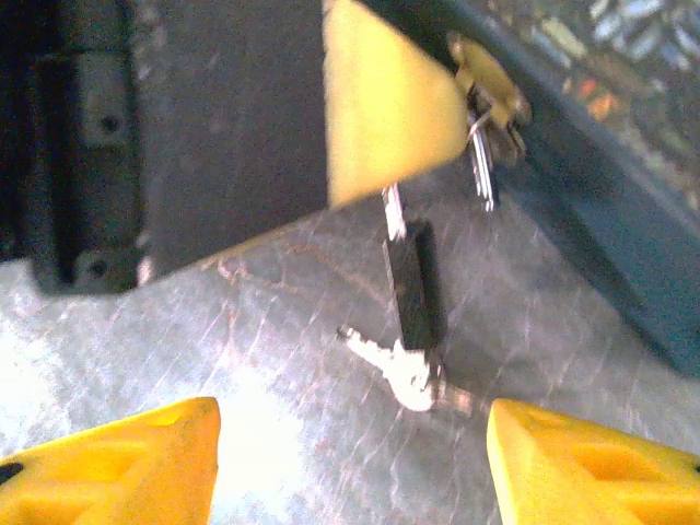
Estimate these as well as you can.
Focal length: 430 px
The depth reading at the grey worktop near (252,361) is 15 cm.
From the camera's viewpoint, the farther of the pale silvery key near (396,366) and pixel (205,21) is the pale silvery key near (396,366).
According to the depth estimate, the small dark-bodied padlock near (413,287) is 10 cm from the camera.
